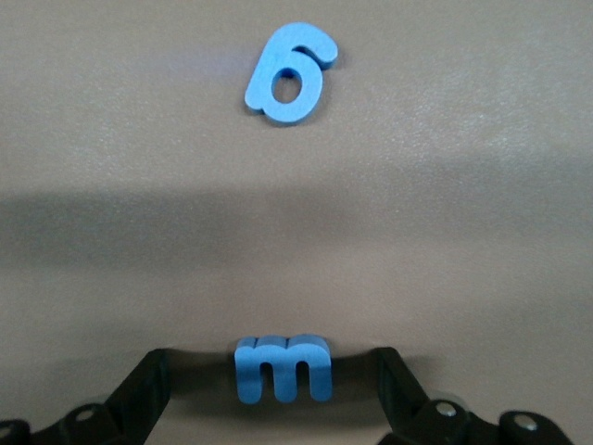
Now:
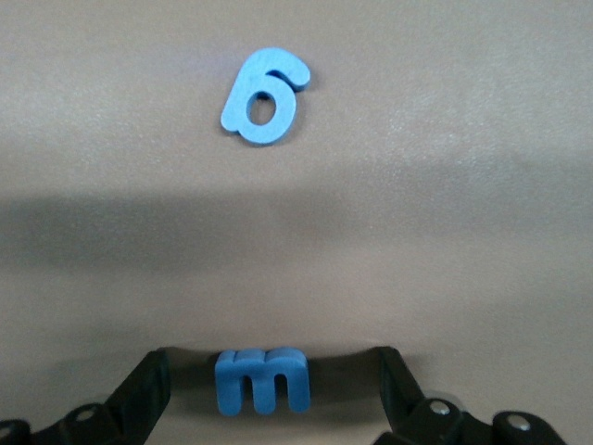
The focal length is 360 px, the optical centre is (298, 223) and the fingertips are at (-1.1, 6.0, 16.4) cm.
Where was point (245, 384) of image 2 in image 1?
[266, 371]
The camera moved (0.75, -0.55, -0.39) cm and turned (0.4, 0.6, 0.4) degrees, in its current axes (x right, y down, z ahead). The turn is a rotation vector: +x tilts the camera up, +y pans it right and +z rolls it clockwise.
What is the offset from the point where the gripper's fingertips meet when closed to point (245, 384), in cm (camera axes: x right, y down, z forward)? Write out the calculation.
Match in image 1: (266, 371)
Lens distortion: small
Without the rotation = (266, 371) rotated by (-0.4, -0.6, -0.4) degrees = (263, 374)
Shift in x = 263 - 245 = 18 px
Pixels from centre = 263 - 298 = -35 px
Depth = (focal length * move right - pixels from centre * move ahead) / shift = (360 * 0.75 - (-35) * (-0.39)) / 18 = (270 - 13.65) / 18 = 256.35 / 18 = 14.2 cm
Right of the camera = (x - centre x) * depth / focal length = (245 - 298) * 14.2 / 360 = -2.1 cm
Down from the camera = (y - centre y) * depth / focal length = (384 - 223) * 14.2 / 360 = 6.4 cm
From the fingertips = (right, down, depth) - fingertips = (-2.1, 6.4, 14.2) - (-1.1, 6.0, 16.4) = (-1.0, 0.4, -2.2) cm
Between the fingers? yes
